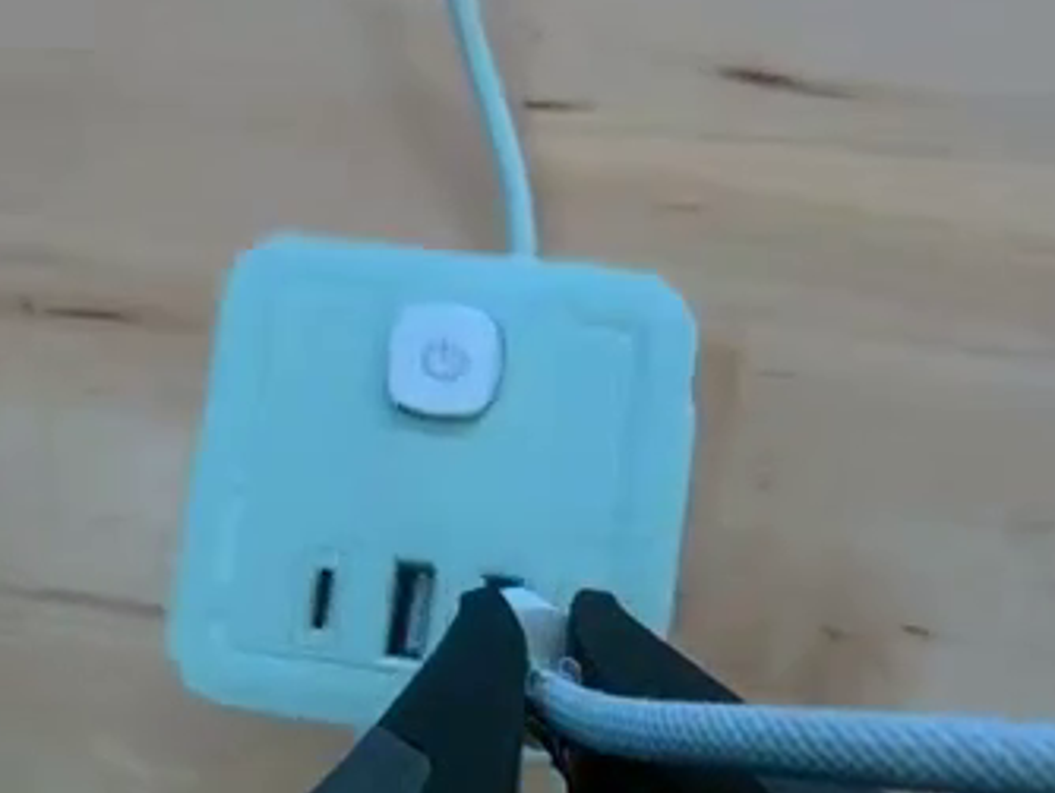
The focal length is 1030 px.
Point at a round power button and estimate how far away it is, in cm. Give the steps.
Position in the image: (446, 364)
Edge pixels: (445, 304), (445, 418)
Apparent size = 418 - 304 = 114 px
Actual size ~ 1.5 cm
Distance = focal length * actual size / apparent size = 1030 * 1.5 / 114 = 13.6 cm
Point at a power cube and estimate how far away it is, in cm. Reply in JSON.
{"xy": [446, 481], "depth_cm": 13.7}
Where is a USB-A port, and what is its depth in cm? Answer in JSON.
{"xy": [409, 608], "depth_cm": 13.6}
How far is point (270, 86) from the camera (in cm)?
23.9
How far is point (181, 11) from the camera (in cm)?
24.4
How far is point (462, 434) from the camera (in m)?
0.138
